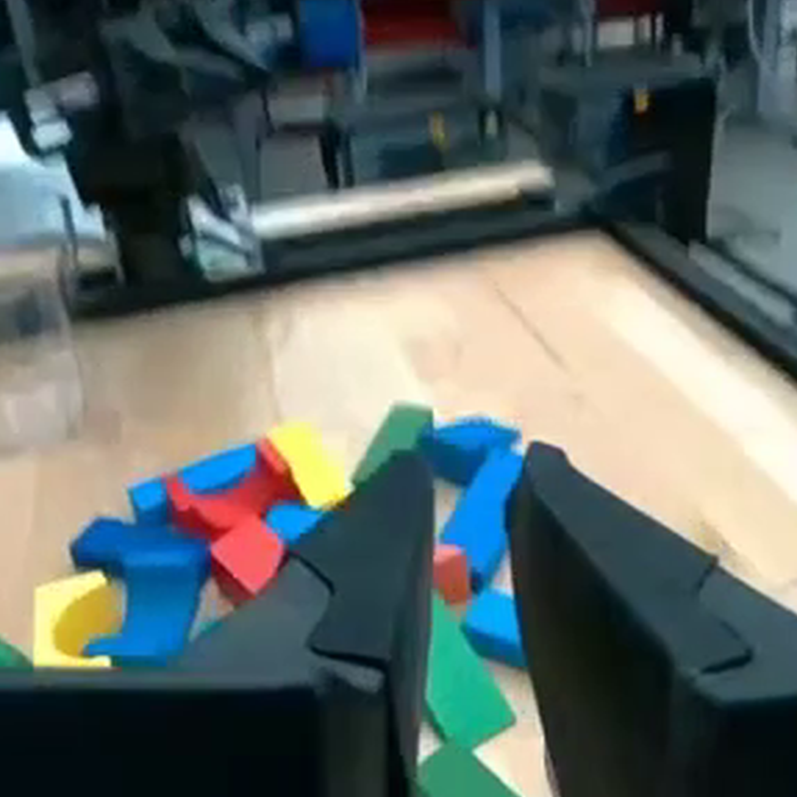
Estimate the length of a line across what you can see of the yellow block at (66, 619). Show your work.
Real size: about 3.7 cm
Edges: (33, 618), (119, 622)
Apparent size = sqrt((119 - 33)^2 + (622 - 618)^2) = 86 px
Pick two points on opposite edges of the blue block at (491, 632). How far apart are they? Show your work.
Real size: about 2.7 cm
Edges: (484, 593), (497, 658)
Apparent size = sqrt((497 - 484)^2 + (658 - 593)^2) = 66 px
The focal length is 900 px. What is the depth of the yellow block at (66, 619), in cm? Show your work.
Distance = focal length * real size / apparent size = 900 * 3.7 / 86 = 38.7 cm
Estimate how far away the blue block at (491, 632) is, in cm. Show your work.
Distance = focal length * real size / apparent size = 900 * 2.7 / 66 = 36.8 cm
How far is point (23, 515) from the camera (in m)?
0.482
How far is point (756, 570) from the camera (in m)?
0.404
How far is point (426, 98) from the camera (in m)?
3.062
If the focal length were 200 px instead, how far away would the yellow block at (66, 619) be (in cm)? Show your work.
Distance = focal length * real size / apparent size = 200 * 3.7 / 86 = 8.6 cm
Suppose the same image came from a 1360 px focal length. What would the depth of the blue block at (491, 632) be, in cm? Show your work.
Distance = focal length * real size / apparent size = 1360 * 2.7 / 66 = 55.6 cm
